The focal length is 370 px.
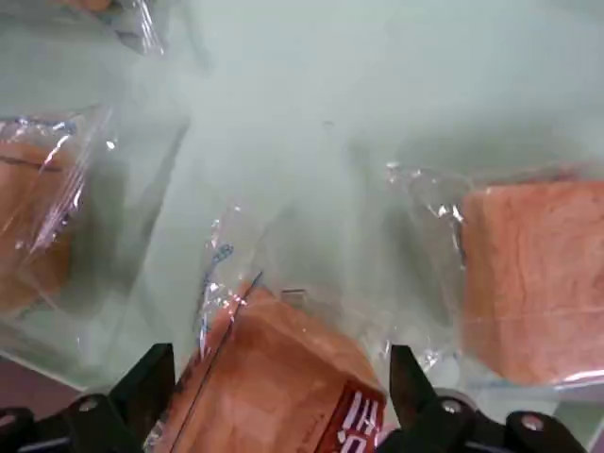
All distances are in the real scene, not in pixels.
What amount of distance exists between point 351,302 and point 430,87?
107 millimetres

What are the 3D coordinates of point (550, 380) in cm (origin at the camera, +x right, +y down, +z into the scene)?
(8.6, 5.2, 12.7)

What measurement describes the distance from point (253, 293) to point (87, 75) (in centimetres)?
13.6

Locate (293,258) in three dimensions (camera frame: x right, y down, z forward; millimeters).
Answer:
(-5, 13, 179)

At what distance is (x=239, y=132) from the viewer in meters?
0.175

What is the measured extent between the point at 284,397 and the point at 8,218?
128 millimetres

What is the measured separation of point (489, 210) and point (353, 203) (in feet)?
0.200

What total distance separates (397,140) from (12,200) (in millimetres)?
163

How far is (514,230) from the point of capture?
0.128 meters

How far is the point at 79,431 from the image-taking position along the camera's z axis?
0.273ft

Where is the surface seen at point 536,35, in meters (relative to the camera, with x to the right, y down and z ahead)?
(0.102, -0.086, 0.159)

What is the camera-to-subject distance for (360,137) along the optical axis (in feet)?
0.560

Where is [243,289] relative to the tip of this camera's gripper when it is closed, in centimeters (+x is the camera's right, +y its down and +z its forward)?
(-2.2, -2.2, 2.7)

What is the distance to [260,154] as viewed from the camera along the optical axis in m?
0.175

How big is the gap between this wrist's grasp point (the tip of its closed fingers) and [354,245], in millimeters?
58

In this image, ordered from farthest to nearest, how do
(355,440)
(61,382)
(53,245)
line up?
1. (61,382)
2. (53,245)
3. (355,440)

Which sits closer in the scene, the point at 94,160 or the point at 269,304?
the point at 269,304

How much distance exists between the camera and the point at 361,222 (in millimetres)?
175

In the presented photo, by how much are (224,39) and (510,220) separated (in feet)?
0.480

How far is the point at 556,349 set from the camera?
0.126 meters

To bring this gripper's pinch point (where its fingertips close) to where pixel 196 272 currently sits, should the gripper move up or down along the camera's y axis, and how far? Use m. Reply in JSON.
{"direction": "up", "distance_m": 0.030}

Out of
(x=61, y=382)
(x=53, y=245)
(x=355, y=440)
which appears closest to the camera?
(x=355, y=440)

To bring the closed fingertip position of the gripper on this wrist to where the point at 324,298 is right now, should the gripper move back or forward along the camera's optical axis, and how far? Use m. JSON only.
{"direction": "forward", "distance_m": 0.024}

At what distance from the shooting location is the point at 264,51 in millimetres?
170

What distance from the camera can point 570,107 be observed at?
161 mm

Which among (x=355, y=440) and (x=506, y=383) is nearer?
(x=355, y=440)
